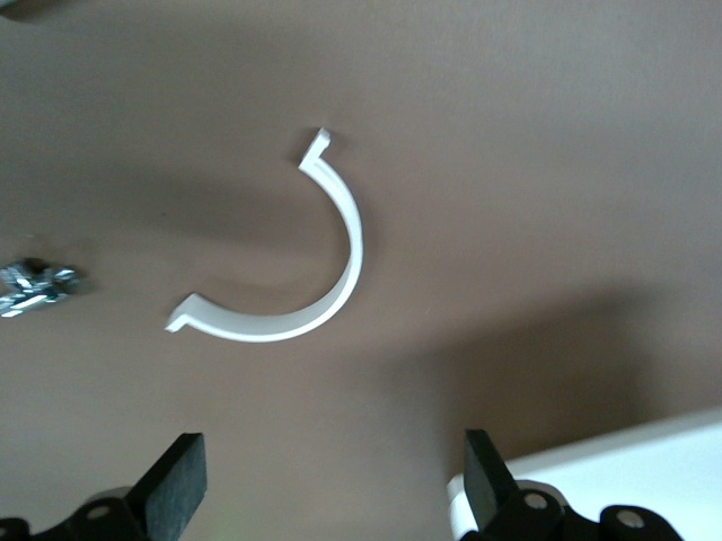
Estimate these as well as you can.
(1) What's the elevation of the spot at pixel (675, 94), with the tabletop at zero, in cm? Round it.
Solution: 0
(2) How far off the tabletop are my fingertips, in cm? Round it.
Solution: 19
